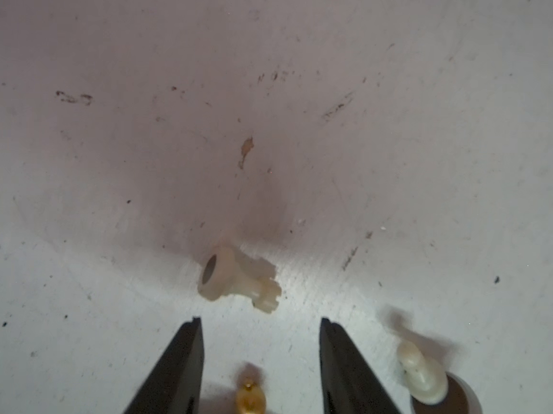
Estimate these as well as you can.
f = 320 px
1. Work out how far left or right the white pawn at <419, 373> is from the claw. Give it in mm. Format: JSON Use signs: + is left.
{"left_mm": -62}
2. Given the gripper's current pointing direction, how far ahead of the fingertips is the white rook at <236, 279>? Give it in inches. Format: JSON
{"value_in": 0.8}
